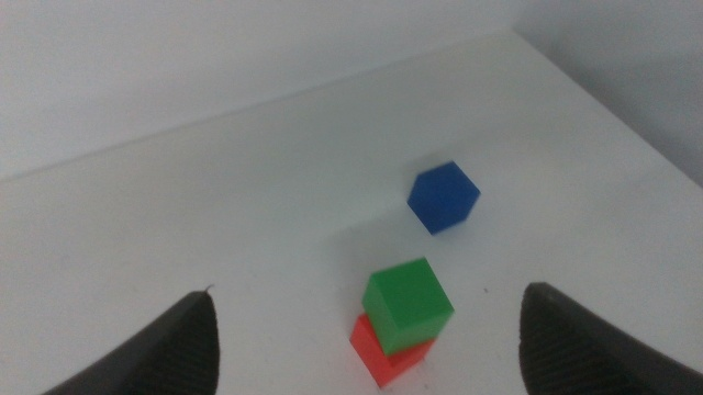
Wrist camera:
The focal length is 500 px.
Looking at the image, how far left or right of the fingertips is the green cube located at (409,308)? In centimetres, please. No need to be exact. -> Right: 4 centimetres.
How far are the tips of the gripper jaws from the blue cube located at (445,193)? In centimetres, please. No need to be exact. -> 43 centimetres.
